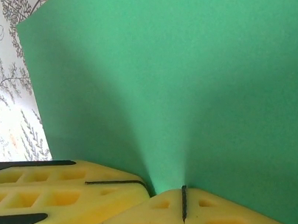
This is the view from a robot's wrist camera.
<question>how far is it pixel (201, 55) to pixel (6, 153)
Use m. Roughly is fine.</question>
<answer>They're about 0.31 m apart.</answer>
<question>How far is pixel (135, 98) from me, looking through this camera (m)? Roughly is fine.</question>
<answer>Close to 0.10 m.</answer>
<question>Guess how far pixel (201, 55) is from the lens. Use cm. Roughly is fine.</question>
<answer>That's 7 cm.</answer>
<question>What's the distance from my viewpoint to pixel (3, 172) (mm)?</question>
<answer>Maybe 121 mm.</answer>
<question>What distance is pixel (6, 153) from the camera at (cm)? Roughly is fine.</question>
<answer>I'd say 33 cm.</answer>
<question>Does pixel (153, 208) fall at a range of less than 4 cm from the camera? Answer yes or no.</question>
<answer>No</answer>
